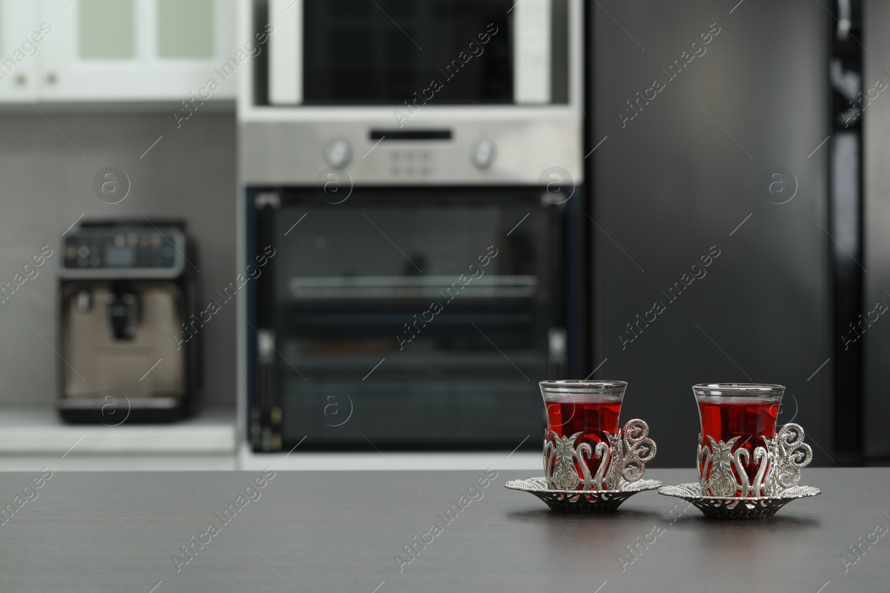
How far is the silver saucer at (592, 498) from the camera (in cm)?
245.6
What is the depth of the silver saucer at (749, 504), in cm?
239.6
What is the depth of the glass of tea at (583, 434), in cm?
246.5
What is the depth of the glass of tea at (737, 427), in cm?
245.0
